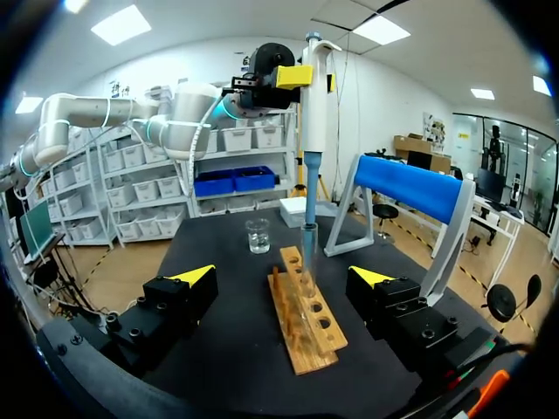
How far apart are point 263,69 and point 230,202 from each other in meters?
2.040

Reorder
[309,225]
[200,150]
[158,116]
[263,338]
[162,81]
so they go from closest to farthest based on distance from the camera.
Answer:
[309,225] → [263,338] → [200,150] → [158,116] → [162,81]

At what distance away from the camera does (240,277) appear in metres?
0.416

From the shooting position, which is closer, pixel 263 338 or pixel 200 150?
pixel 263 338

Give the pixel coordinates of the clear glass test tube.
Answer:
(307,249)

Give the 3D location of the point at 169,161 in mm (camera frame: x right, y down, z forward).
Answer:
(-1165, -437, 1601)

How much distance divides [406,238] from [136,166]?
319.0 cm

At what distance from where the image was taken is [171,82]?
1.678m

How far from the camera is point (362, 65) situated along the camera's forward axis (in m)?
2.233

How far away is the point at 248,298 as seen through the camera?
0.351 metres

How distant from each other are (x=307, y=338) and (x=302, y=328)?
0.070 feet

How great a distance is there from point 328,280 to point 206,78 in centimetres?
253.4

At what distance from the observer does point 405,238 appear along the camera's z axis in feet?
5.985

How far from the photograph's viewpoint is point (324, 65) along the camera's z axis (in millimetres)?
148

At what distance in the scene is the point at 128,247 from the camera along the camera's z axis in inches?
67.12

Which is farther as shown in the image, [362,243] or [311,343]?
[362,243]

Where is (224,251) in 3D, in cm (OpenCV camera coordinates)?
(-17.4, 14.1, 51.8)

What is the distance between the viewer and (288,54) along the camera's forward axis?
0.213 meters
